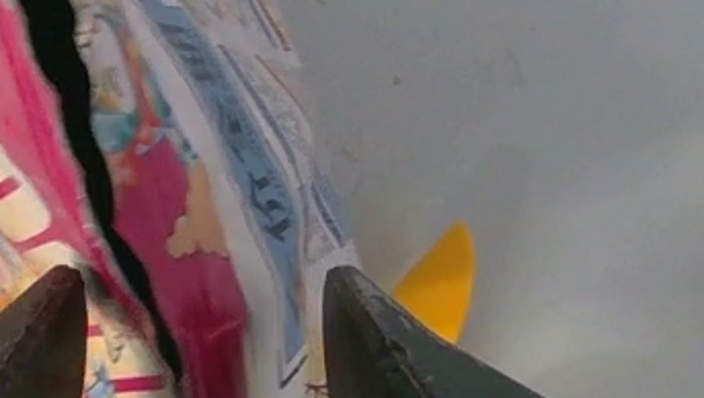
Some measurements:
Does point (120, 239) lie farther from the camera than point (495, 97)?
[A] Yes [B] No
[B]

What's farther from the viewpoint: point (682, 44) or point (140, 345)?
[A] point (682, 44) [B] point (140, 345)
[A]

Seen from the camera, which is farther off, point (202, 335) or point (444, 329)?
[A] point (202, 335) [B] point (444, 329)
[B]

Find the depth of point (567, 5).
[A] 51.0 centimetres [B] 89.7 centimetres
[A]

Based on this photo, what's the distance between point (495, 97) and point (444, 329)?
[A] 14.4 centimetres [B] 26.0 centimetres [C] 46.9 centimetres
[A]

